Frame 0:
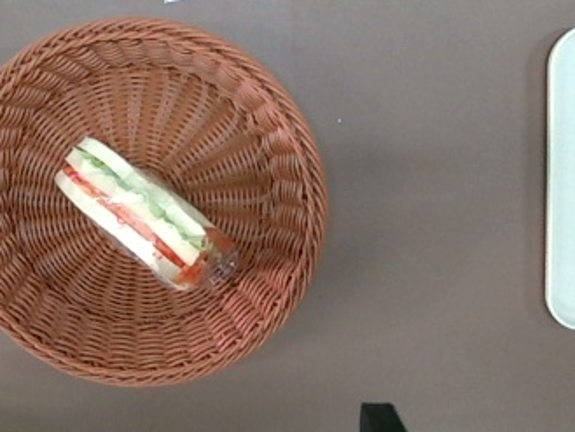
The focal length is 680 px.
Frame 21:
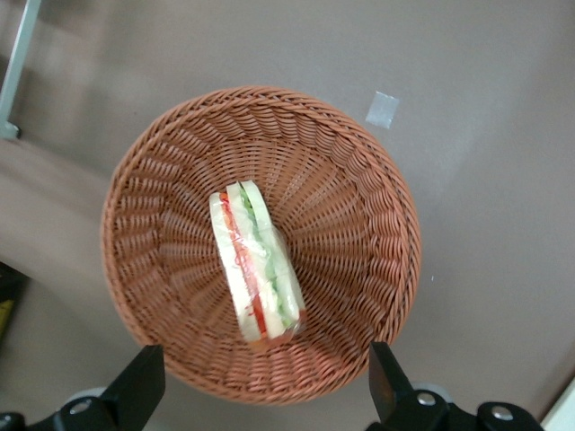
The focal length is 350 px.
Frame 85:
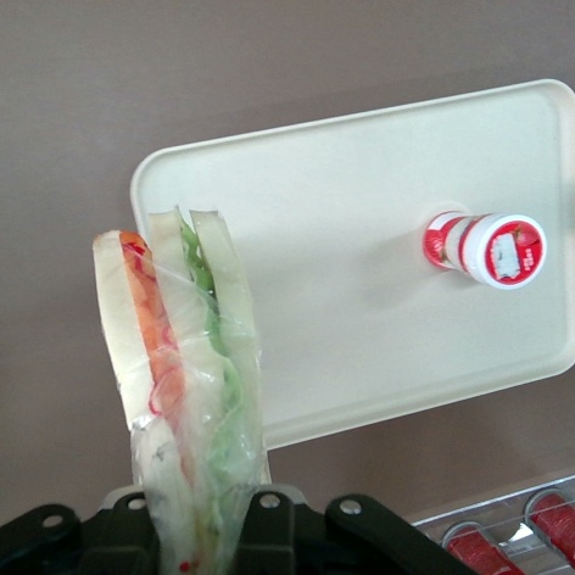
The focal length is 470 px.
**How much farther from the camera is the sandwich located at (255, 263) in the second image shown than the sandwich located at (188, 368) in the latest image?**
5.4 in

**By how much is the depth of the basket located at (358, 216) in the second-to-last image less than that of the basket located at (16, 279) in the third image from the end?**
8.7 in

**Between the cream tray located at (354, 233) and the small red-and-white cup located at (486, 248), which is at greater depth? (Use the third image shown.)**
The cream tray

